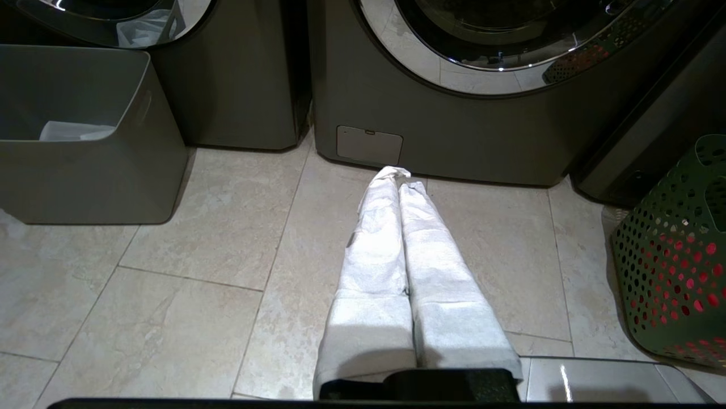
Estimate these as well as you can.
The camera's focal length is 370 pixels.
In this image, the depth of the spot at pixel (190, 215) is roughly 36.0 inches.
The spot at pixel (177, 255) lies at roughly 33.6 inches from the camera.
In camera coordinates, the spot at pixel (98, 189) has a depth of 29.7 inches.
